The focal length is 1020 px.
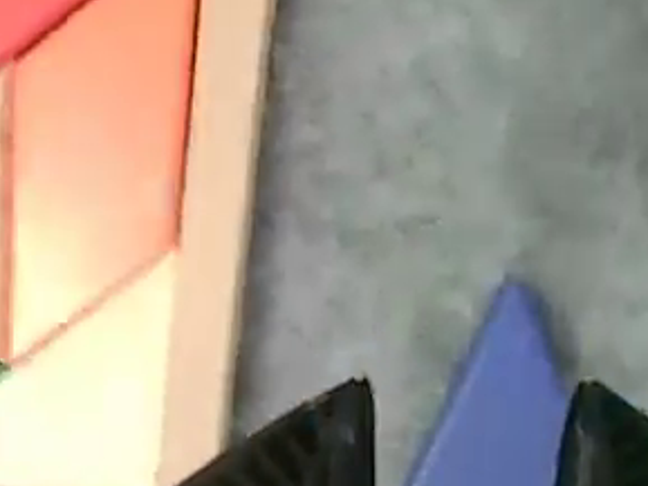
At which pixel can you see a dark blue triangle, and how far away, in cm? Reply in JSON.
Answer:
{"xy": [492, 440], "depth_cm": 17.5}

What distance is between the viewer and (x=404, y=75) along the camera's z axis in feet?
0.532

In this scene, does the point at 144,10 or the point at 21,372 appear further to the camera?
the point at 21,372

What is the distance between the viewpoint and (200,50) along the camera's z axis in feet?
0.508

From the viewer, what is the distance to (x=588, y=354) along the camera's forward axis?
173mm

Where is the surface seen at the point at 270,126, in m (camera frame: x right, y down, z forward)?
(-0.009, -0.019, 0.167)

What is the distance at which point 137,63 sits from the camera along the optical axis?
0.508 feet

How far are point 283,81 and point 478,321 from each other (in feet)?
0.171

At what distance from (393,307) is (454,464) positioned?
30 mm

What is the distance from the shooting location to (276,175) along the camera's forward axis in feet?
0.554

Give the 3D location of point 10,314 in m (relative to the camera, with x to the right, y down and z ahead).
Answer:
(-0.050, 0.012, 0.170)

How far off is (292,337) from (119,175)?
40 mm

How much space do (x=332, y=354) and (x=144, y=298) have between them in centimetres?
3.3

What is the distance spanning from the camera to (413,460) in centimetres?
18.1

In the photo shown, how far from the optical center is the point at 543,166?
16.4 centimetres

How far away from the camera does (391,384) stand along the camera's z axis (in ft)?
0.582

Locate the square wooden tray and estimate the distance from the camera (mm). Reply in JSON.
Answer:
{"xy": [229, 117], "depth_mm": 160}
